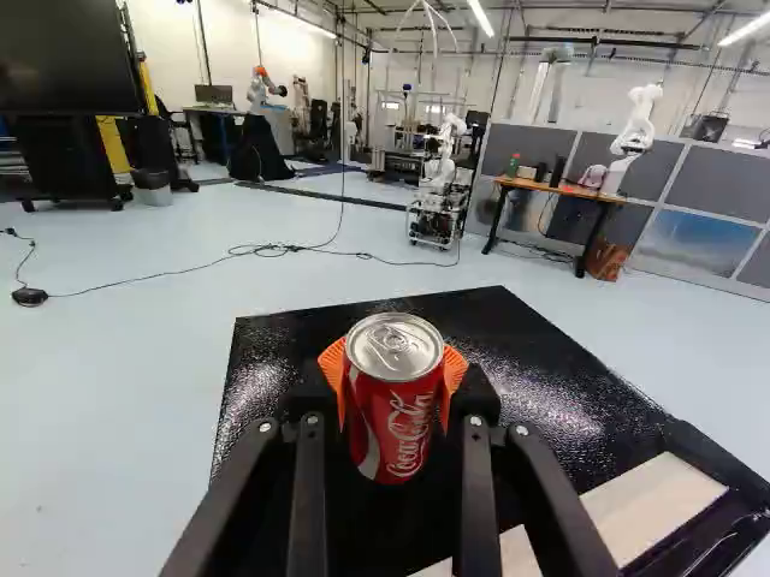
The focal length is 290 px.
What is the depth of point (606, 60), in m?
5.696
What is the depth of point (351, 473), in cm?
25.0
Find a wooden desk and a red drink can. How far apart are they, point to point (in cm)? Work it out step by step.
Wooden desk: at (560, 188), depth ~ 256.1 cm
Red drink can: at (394, 414), depth ~ 16.5 cm
Difference across the image ~ 181.9 cm
Depth difference = 256.1 - 16.5 = 239.6 cm
Straight-line distance = sqrt(difference across the image**2 + depth difference**2) = sqrt(181.9**2 + 239.6**2) = 300.8 cm
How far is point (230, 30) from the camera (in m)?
5.472
